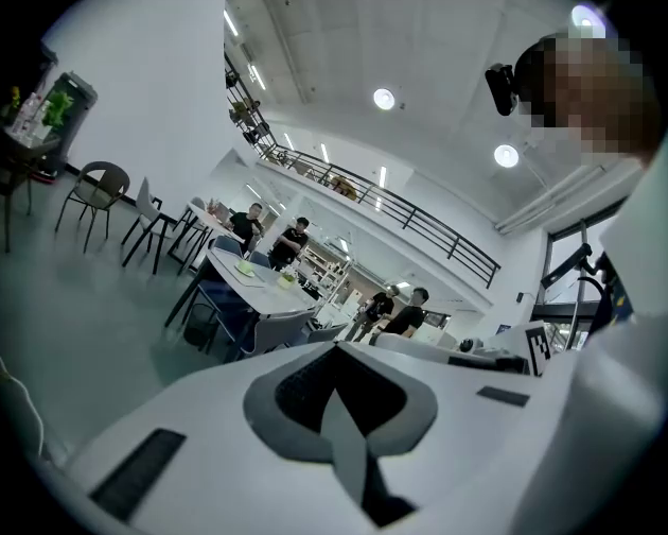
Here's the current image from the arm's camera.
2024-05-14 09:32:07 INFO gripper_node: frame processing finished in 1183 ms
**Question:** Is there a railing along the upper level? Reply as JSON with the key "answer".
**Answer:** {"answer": "yes"}

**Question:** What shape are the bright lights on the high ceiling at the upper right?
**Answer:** The bright lights there are round.

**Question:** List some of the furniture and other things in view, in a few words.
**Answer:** Chairs, tables, people, ceiling lights, a plant

**Question:** How far apart, point to point, are the spot at [245, 266] and the spot at [186, 228]? Roughly is fine. Answer in a sentence.
**Answer:** The spot at [245, 266] and the spot at [186, 228] sit about 1.5 meters from each other.

**Question:** Seen from the camera, which is farther off, the spot at [466, 182] or the spot at [245, 266]? Answer in a sentence.
**Answer:** As for the spot at [466, 182] and the spot at [245, 266], the farther away is the spot at [466, 182].

**Question:** How far off is the spot at [405, 228] from whoever took this picture? Roughly is fine. Answer in a sentence.
**Answer:** From the viewpoint of this photo, the spot at [405, 228] is 3.5 meters away.

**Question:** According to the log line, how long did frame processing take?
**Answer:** Frame processing took 1183 ms.

